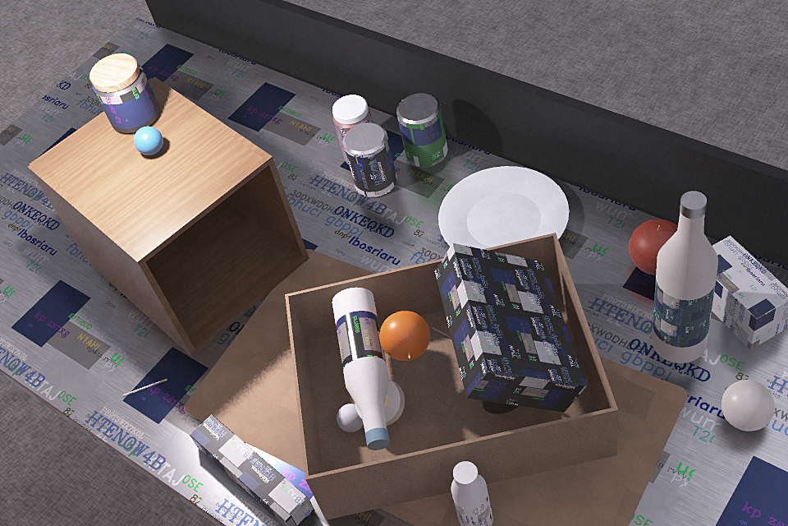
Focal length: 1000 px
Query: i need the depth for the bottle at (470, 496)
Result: 4.0 ft or so.
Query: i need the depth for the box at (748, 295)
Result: 4.5 ft or so.
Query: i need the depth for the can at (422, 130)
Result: 5.4 ft or so.
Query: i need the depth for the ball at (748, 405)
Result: 4.2 ft or so.
